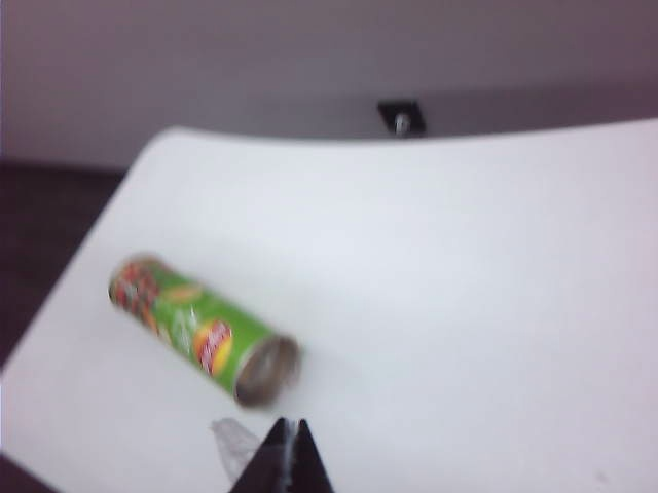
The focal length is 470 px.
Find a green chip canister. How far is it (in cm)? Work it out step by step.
Position in the image: (250, 359)
Endpoints: (181, 352), (223, 298)
Apparent size = sqrt((223 - 181)**2 + (352 - 298)**2) = 68 px
True size ~ 5.7 cm
Depth = focal length * true size / apparent size = 470 * 5.7 / 68 = 39.4 cm
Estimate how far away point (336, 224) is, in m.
0.49
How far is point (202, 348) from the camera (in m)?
0.38
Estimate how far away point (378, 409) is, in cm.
36.7
